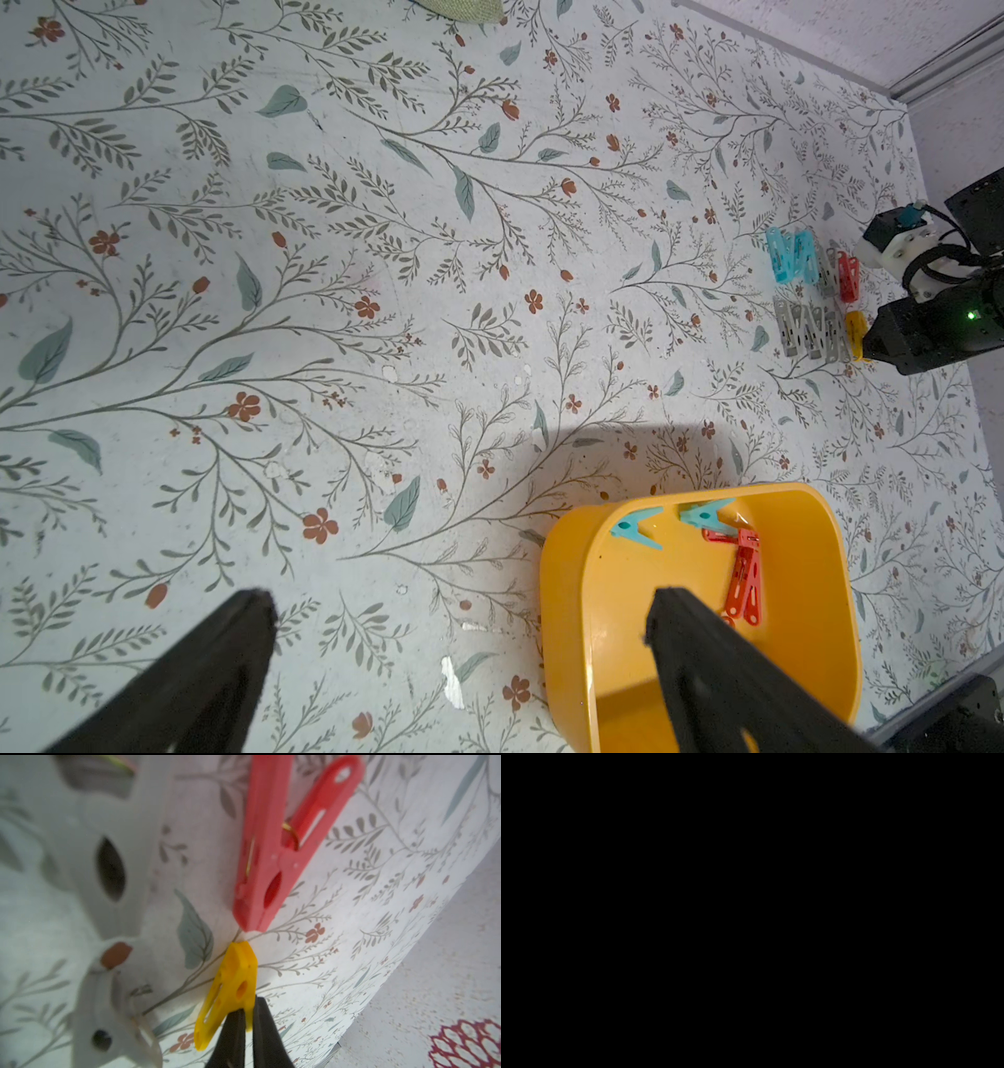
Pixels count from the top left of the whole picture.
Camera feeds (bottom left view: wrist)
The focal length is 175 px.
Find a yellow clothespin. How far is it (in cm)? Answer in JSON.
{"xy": [238, 969], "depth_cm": 6.8}
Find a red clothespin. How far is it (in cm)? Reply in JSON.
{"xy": [260, 836], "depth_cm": 4.5}
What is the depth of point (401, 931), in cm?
18.1
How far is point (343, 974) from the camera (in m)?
0.162
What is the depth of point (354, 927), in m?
0.123
